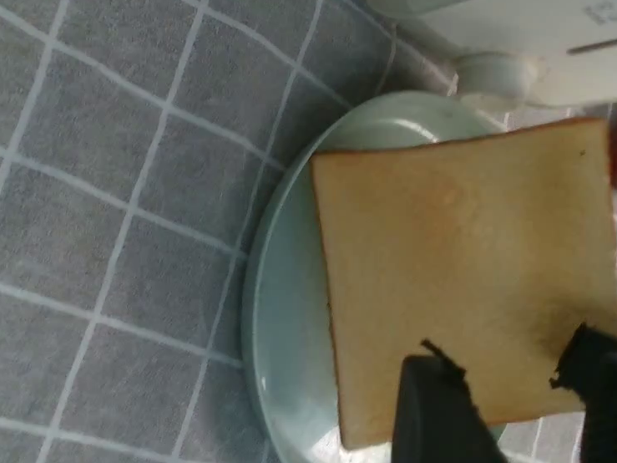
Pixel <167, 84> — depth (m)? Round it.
Maybe 0.27 m.
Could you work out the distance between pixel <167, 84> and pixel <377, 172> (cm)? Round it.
Around 9 cm.
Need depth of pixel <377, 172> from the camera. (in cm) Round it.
30 cm, roughly.
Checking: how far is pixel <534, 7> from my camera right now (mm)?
It's about 265 mm away.
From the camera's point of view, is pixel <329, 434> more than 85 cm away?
no
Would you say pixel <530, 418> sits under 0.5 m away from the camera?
yes
